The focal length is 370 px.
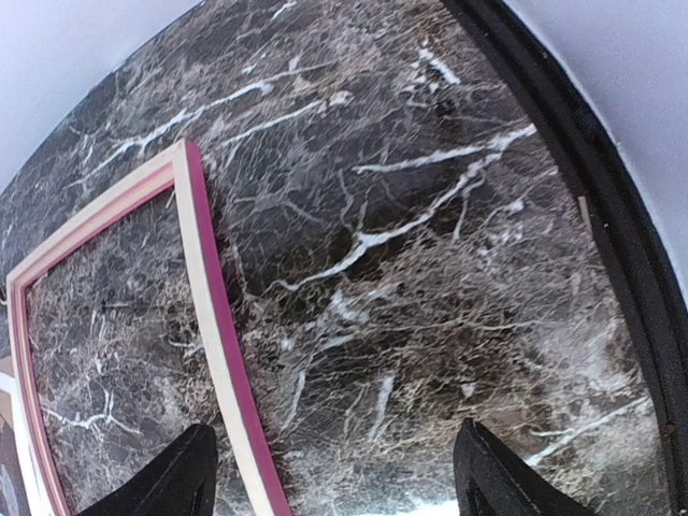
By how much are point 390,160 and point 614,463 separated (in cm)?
23.1

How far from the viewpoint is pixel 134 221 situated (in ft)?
0.93

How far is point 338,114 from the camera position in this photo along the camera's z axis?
236mm

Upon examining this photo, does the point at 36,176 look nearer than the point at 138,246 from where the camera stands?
No

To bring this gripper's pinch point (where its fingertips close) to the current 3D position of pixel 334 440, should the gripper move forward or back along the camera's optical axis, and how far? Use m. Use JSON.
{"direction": "forward", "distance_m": 0.111}

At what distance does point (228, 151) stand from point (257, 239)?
0.08 meters

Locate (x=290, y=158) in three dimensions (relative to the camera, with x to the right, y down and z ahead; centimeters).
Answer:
(-2.9, -6.8, 24.2)

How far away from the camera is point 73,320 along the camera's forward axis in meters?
0.30

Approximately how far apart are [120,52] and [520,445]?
54.1 centimetres

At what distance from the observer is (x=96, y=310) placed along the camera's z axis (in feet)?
0.94

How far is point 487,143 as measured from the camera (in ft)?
0.66

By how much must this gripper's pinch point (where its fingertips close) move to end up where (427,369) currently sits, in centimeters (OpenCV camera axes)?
(5.1, 0.9, 10.1)

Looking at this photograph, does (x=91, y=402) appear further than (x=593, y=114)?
Yes

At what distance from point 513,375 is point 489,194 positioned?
0.10 metres

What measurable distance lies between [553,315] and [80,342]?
1.267 ft

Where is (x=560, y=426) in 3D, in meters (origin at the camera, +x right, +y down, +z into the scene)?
(0.126, 0.093, 0.164)

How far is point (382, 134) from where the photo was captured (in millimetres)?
224

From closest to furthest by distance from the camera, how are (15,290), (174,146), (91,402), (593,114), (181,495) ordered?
(181,495) < (593,114) < (174,146) < (91,402) < (15,290)

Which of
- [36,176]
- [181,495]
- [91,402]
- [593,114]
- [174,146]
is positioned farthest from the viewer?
[36,176]

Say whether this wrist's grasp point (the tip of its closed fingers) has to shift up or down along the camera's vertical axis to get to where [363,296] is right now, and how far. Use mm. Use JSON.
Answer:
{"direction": "up", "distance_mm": 30}

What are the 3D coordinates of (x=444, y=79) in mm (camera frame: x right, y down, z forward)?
(72, -118, 215)

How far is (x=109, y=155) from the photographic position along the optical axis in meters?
0.31

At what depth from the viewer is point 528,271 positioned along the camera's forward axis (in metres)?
0.18

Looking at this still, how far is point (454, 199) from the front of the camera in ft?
0.67

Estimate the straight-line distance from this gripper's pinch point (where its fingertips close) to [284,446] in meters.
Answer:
0.14

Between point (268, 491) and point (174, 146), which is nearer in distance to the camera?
point (268, 491)

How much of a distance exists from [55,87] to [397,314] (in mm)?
488
